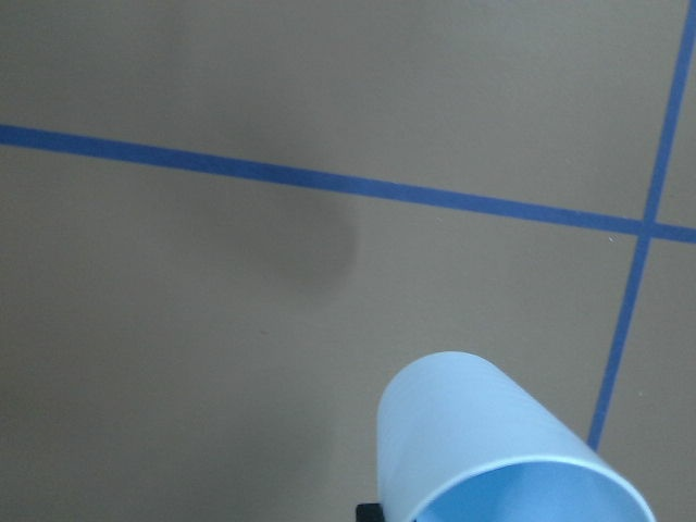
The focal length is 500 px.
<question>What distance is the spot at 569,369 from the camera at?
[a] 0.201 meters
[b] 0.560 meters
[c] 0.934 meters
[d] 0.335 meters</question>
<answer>[d]</answer>
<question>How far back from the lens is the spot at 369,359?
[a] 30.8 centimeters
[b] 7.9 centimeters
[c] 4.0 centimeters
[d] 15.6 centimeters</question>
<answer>[a]</answer>
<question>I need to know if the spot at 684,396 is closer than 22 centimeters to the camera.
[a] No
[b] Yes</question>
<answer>[a]</answer>
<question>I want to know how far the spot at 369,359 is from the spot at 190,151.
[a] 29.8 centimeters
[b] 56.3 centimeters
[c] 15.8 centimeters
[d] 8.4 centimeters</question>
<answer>[c]</answer>
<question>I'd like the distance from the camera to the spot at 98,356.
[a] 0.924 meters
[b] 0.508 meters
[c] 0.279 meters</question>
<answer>[c]</answer>
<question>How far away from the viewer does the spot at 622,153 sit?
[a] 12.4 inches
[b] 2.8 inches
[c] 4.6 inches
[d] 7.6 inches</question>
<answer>[a]</answer>
